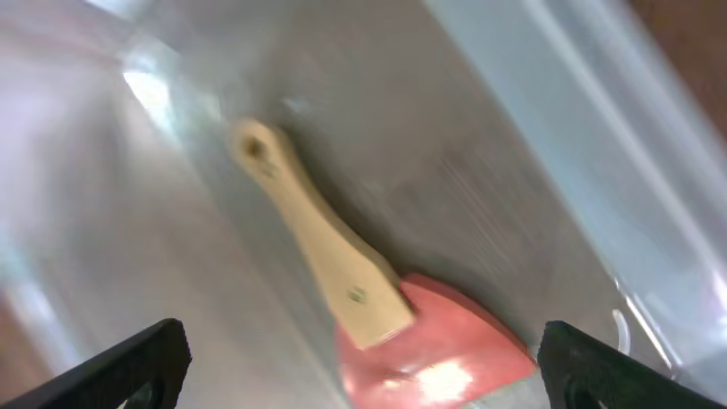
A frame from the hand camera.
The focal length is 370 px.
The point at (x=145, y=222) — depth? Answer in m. In this image, the depth of the point at (x=145, y=222) is roughly 0.238m.
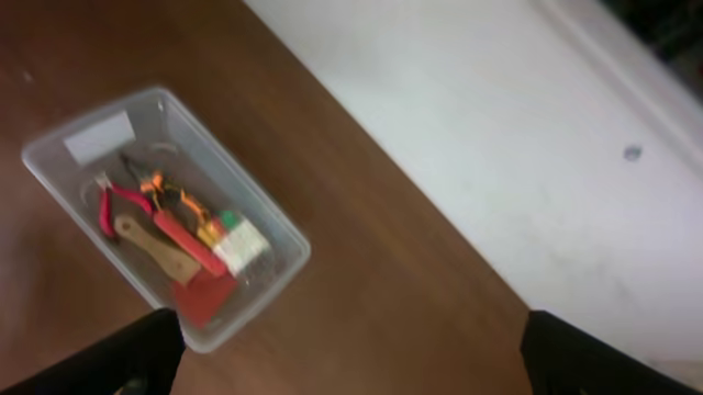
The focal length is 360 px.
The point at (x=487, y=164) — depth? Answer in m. In this image, the depth of the point at (x=487, y=164) is roughly 0.579m.
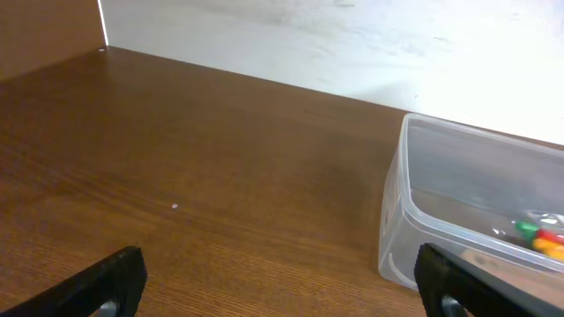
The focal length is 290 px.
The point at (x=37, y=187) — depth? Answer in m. In this image, the depth of the point at (x=37, y=187) is roughly 0.315m.
